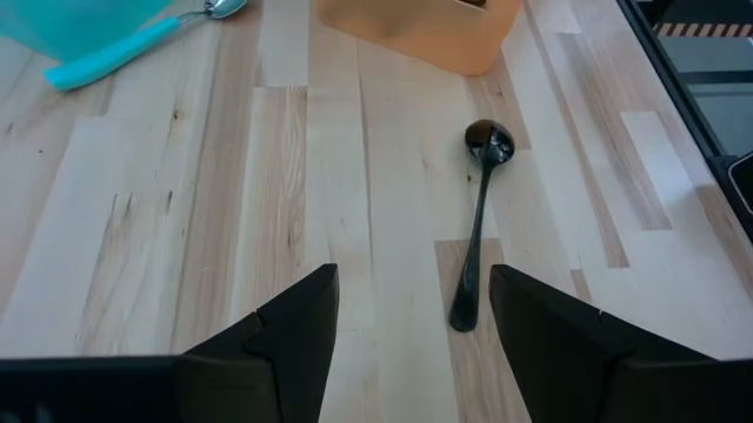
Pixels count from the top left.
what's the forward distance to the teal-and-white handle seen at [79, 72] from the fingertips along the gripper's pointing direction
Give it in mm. 219 millimetres
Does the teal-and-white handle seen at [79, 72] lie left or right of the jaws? left
